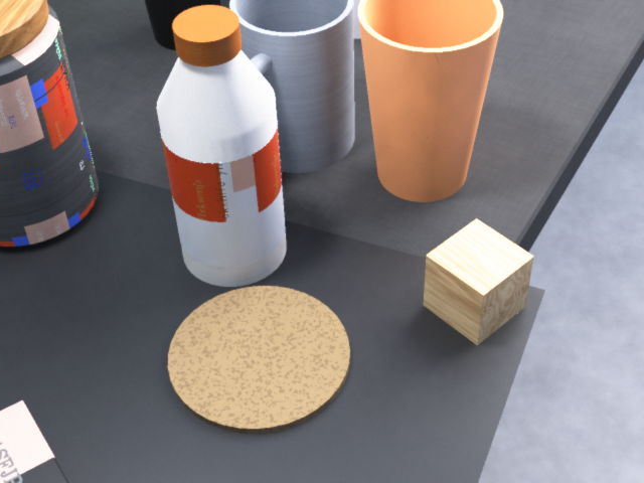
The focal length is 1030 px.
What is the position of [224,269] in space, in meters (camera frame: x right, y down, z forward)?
(-0.050, 0.014, 0.531)

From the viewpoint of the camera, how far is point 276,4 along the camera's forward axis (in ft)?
1.956

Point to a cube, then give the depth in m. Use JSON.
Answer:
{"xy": [477, 281], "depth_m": 0.488}

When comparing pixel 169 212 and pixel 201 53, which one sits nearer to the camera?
pixel 201 53

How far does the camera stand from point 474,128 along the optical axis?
1.831 ft

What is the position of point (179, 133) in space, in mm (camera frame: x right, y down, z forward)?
(-66, -50, 473)

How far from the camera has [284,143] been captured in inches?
23.22

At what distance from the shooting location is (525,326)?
515 mm

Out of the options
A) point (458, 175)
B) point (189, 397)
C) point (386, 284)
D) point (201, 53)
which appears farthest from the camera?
point (458, 175)

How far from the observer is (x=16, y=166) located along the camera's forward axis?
52.2 cm

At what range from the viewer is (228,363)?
49.9cm

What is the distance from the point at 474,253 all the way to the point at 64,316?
0.212 meters

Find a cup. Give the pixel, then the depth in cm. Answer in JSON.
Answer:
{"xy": [427, 89], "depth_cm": 51.7}

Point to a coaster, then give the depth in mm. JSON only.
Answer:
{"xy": [259, 359], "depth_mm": 500}

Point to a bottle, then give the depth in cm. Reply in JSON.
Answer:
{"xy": [221, 152], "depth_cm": 47.6}

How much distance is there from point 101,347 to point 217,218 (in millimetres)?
88

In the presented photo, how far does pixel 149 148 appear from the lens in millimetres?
625

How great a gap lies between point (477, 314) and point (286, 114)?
164 mm

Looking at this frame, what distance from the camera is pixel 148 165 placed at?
0.613 m

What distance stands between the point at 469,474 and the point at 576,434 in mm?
913

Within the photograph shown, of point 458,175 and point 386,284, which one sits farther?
point 458,175
